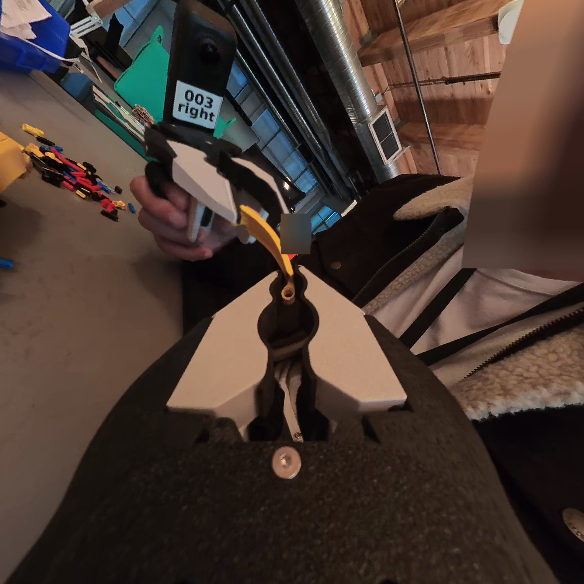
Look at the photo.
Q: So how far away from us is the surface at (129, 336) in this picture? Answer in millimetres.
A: About 182 mm
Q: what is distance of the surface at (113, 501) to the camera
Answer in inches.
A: About 2 in
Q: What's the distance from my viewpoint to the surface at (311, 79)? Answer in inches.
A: About 187 in
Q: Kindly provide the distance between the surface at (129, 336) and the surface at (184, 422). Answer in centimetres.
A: About 15 cm
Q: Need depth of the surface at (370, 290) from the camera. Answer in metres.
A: About 0.29 m
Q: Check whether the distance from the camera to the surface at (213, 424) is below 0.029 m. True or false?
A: False
